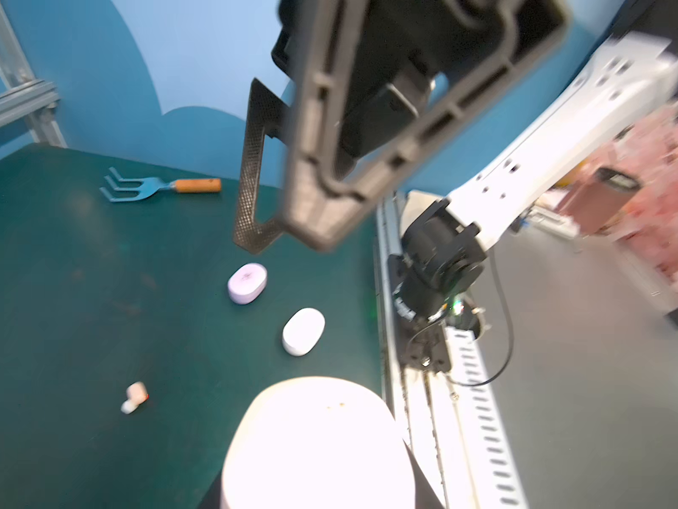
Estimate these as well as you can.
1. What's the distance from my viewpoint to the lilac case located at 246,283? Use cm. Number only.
37.7
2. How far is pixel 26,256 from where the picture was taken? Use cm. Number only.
35.7
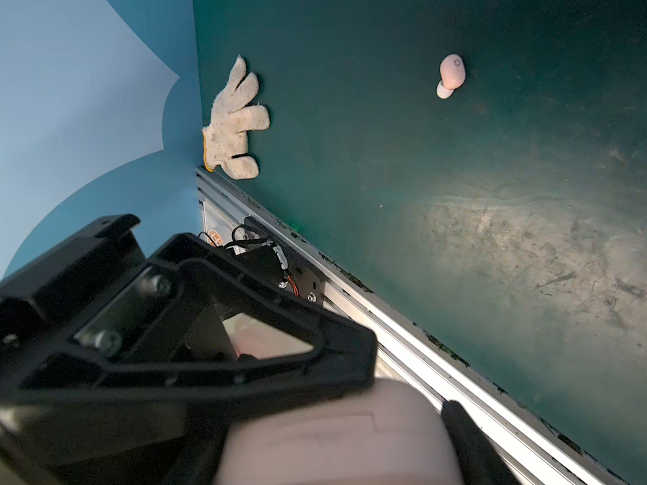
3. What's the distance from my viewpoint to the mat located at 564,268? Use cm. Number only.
22.3
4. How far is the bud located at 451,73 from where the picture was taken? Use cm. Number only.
23.1
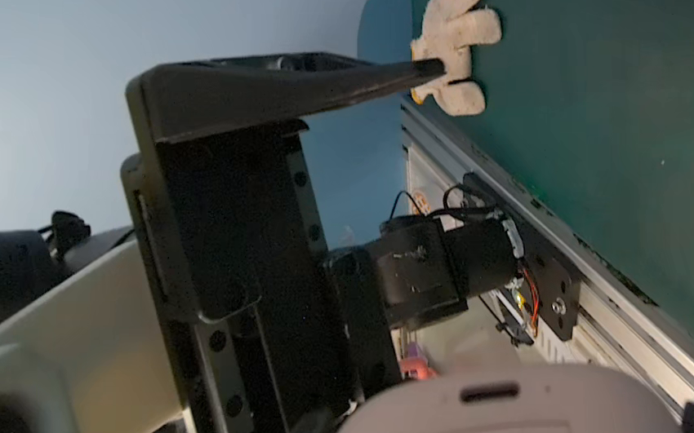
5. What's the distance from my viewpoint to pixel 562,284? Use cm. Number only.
44.6
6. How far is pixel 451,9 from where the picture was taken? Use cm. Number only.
52.4
